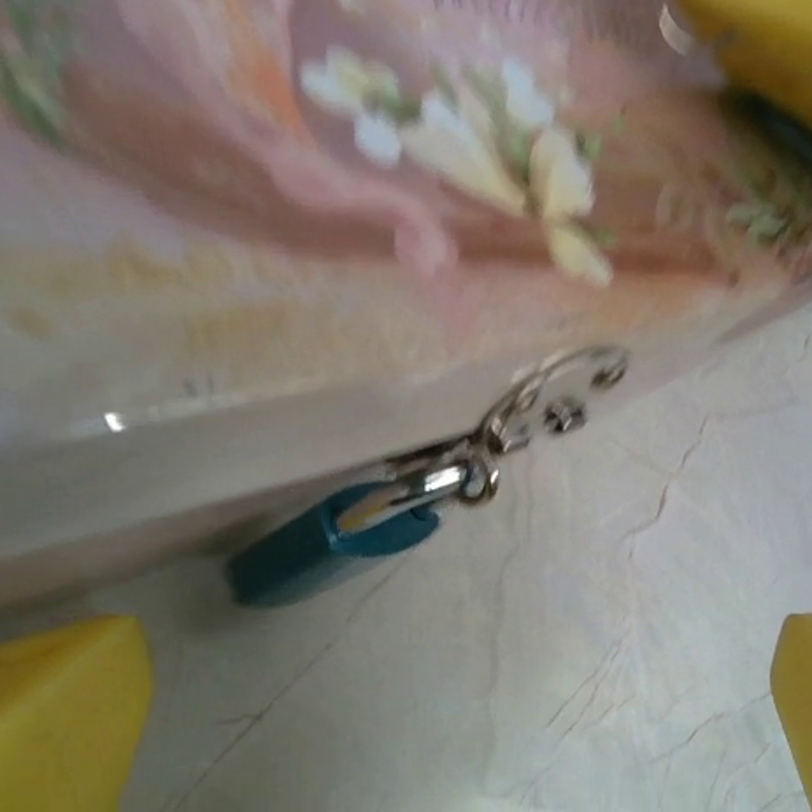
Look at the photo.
Query: To aim at the padlock located at (316, 541), where should the TCP go, across and up or down? Give it in m. Roughly is fine.
Result: The sideways and vertical offset from the gripper's axis to the padlock located at (316, 541) is 0.02 m left and 0.01 m up.
Query: How far forward along the tool axis does the padlock located at (316, 541) sit relative to the gripper's fingertips? Give it in m. Roughly is fine.
Result: Moving straight along its axis, the tool tip reaches the level of the padlock located at (316, 541) after 0.01 m.
